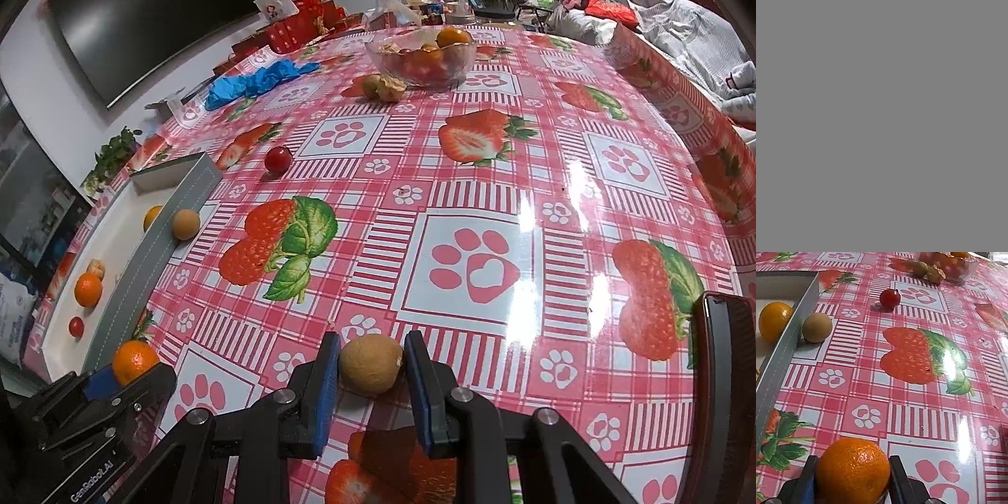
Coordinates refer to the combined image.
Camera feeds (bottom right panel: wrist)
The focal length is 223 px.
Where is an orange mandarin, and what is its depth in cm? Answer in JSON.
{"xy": [854, 481], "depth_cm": 9.4}
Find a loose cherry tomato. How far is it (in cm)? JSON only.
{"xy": [889, 297], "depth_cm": 22.0}
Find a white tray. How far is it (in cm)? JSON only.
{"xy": [775, 367], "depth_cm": 13.8}
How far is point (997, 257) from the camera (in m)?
1.188
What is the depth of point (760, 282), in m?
0.215
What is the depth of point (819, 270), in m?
0.288
